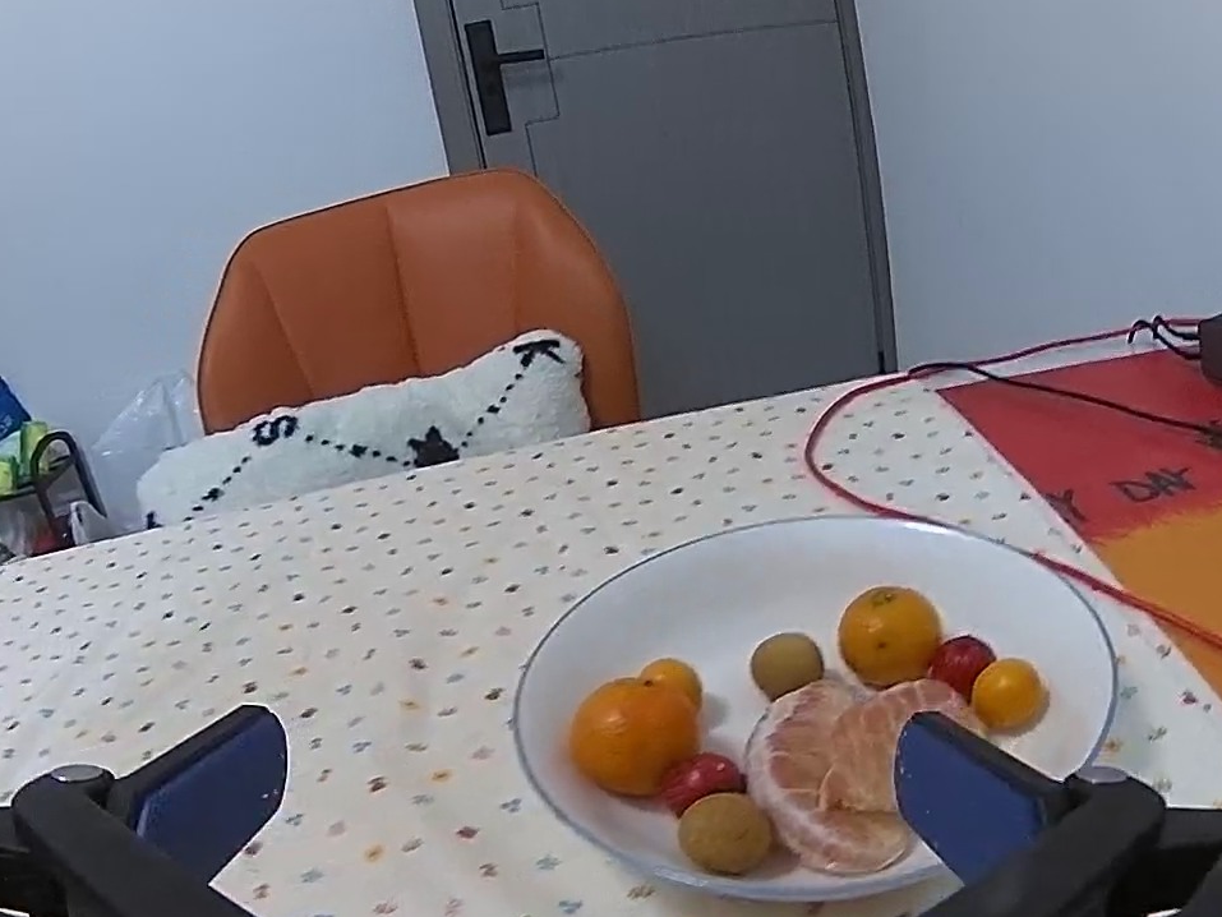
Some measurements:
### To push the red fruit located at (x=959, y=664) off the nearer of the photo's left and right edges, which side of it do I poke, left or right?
left

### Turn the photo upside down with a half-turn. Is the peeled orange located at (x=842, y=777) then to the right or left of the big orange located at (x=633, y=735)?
left

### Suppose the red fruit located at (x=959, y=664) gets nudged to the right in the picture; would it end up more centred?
no

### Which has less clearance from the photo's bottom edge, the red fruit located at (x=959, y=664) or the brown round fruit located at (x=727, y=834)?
the brown round fruit

